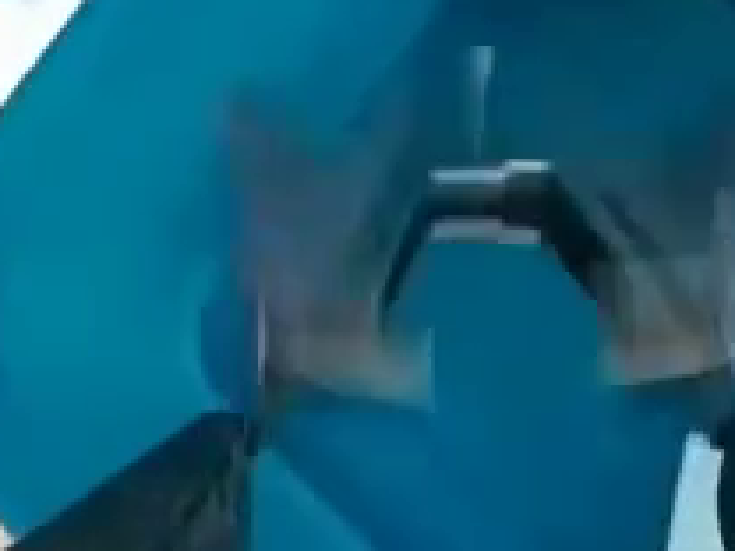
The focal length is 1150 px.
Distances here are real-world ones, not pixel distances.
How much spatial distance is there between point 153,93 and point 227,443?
7.2 cm

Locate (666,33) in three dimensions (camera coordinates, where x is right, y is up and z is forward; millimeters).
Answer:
(47, 38, 178)

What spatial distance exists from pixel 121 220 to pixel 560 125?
0.230 ft

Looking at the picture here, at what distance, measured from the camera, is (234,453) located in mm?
99

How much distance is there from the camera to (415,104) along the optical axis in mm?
191

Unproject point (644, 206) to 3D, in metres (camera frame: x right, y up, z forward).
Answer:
(0.041, 0.010, 0.169)

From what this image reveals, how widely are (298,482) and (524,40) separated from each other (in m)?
0.082

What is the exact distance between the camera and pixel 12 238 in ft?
0.506

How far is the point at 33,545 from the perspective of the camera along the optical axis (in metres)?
0.078

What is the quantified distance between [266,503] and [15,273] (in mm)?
55

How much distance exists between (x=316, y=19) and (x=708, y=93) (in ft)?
0.201

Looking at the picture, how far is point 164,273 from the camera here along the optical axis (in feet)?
0.611

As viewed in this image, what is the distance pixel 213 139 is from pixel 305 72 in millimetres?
19

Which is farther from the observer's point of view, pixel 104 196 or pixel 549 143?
pixel 549 143

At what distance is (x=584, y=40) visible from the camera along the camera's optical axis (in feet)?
0.599

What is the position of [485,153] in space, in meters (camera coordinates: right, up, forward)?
(0.019, 0.020, 0.186)

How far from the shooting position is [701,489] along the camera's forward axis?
15.7 cm

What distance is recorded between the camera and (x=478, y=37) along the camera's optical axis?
188 mm

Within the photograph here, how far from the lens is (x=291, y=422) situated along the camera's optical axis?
0.638 ft
